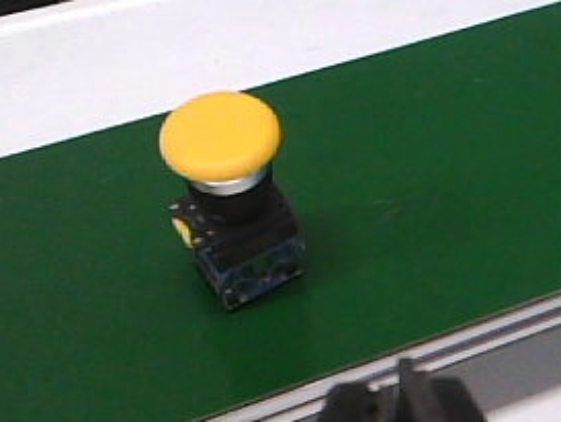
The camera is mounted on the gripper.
Report the point-to-point distance between the spot at (x=89, y=19) and the spot at (x=461, y=37).
A) 6.6 centimetres
B) 12.5 centimetres
C) 23.6 centimetres
C
Hey, which is nearer the camera, the spot at (x=461, y=37) or the spot at (x=89, y=19)?
A) the spot at (x=461, y=37)
B) the spot at (x=89, y=19)
A
Camera-wise, the spot at (x=82, y=105) or the spot at (x=78, y=361), which is closer?
A) the spot at (x=82, y=105)
B) the spot at (x=78, y=361)
B
